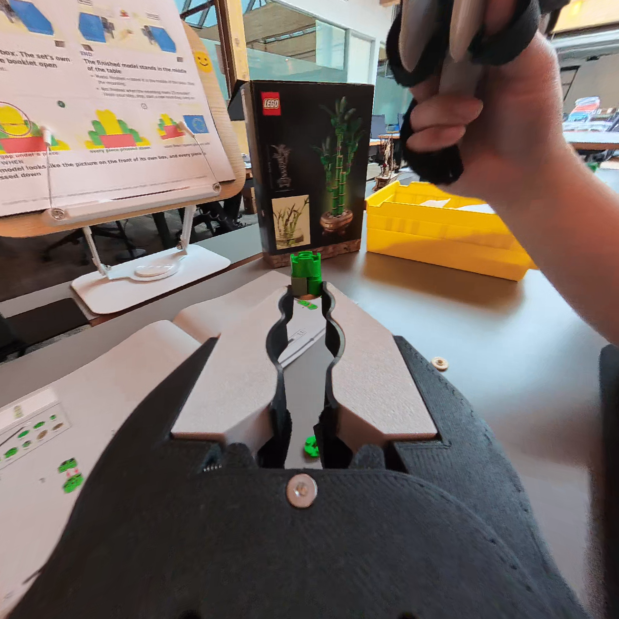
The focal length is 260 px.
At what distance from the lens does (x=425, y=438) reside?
2.48 inches

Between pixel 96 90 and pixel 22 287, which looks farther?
pixel 22 287

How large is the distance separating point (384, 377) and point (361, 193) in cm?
46.4

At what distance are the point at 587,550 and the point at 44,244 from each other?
12.222 ft

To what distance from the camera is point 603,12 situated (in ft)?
13.244

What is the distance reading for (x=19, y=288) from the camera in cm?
185.6

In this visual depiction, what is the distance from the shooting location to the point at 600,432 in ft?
0.723

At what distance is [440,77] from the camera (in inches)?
6.91

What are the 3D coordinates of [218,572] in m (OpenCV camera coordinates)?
(-0.014, 0.041, 0.041)

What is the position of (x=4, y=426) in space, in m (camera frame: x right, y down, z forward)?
(-0.269, 0.103, 0.229)

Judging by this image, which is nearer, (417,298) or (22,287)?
(417,298)

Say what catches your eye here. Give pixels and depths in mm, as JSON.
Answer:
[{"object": "yellow bin", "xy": [445, 231], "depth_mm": 435}, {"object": "open booklet", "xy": [214, 318], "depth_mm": 345}, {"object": "grey table", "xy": [452, 328], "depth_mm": 333}]

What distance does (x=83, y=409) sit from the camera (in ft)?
0.792

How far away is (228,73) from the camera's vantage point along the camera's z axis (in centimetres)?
254.1

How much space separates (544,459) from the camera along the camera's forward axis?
203 mm

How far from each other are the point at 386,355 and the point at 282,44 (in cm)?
601.6

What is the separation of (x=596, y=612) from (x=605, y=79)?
7.569 metres

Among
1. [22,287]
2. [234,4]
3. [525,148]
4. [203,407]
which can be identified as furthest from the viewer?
[234,4]
